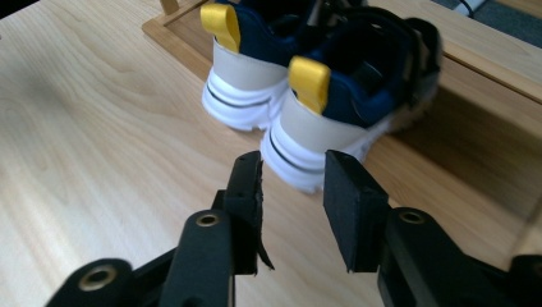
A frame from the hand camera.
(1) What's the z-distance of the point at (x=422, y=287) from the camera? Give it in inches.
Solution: It's about 2.0in away.
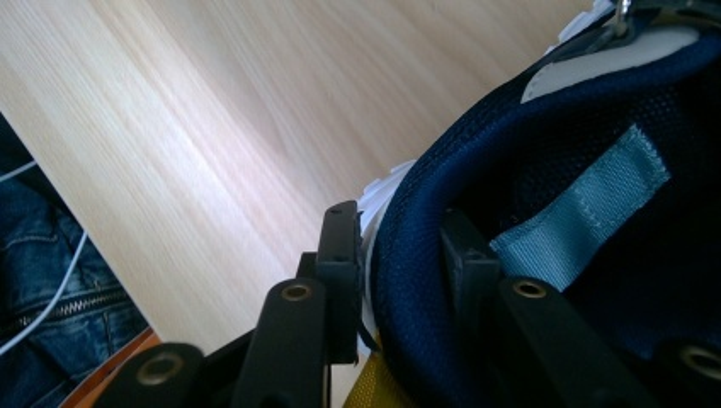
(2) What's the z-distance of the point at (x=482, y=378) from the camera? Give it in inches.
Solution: It's about 3.0in away.
